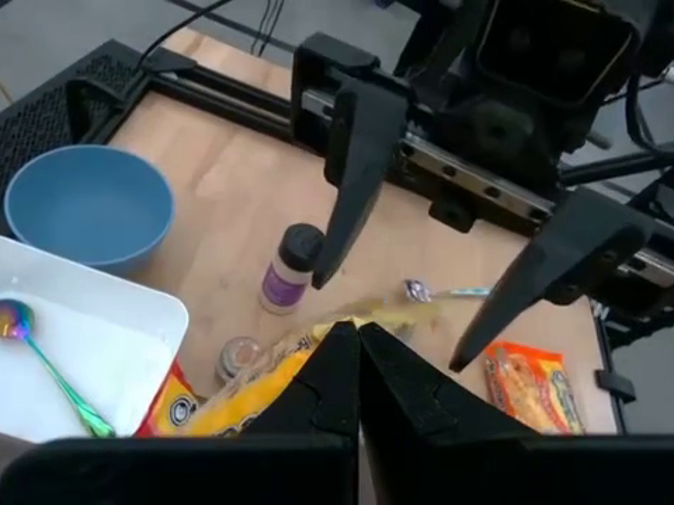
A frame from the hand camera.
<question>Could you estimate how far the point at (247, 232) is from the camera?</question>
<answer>It's roughly 55.5 cm from the lens.</answer>
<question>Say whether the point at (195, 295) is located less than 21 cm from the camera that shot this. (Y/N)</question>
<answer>N</answer>
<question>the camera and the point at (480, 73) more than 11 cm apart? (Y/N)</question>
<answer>Y</answer>
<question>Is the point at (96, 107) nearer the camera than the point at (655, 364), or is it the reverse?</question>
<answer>The point at (96, 107) is closest.</answer>
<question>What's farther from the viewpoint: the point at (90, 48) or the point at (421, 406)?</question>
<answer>The point at (90, 48) lies farther out.</answer>
